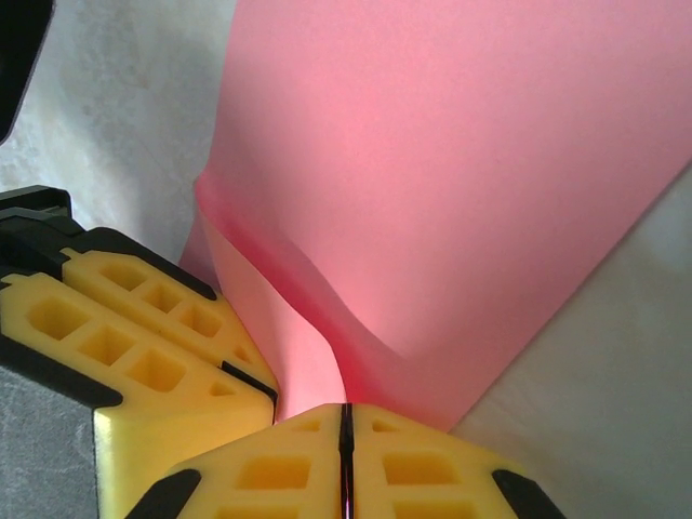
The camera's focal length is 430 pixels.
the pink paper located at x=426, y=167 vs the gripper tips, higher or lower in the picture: higher
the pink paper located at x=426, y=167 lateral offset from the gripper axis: 15 millimeters right
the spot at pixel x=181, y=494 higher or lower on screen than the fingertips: lower
